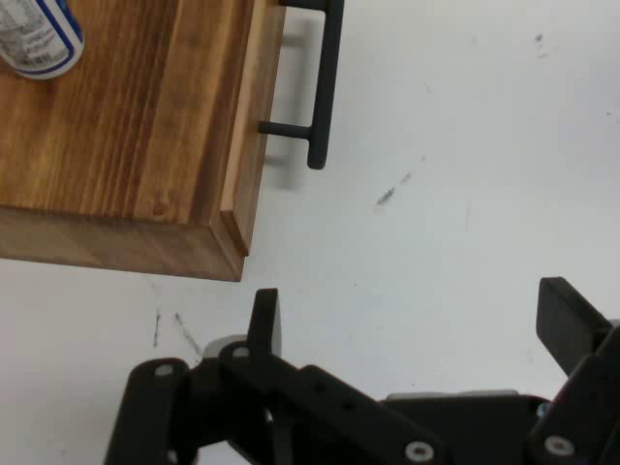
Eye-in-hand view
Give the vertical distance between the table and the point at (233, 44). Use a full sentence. Measured up from the table, the point at (233, 44) is at 12.8 cm.
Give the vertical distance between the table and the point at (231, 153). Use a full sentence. The point at (231, 153) is 12.1 cm above the table.
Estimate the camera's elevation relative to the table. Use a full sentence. The lens's height over the table is 46.6 cm.
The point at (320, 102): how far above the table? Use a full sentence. Measured up from the table, the point at (320, 102) is at 5.8 cm.
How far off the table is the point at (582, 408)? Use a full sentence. Relative to the table, the height of the point at (582, 408) is 35.9 cm.
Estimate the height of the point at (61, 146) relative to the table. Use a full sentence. Relative to the table, the height of the point at (61, 146) is 12.8 cm.
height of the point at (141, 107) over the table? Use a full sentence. Measured up from the table, the point at (141, 107) is at 12.9 cm.
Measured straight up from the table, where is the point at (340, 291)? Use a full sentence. The point at (340, 291) is 0.0 cm above the table.
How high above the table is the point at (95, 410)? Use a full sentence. Measured up from the table, the point at (95, 410) is at 0.0 cm.
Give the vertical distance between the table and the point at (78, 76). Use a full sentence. Measured up from the table, the point at (78, 76) is at 12.9 cm.
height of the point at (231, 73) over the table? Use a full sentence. Measured up from the table, the point at (231, 73) is at 12.8 cm.
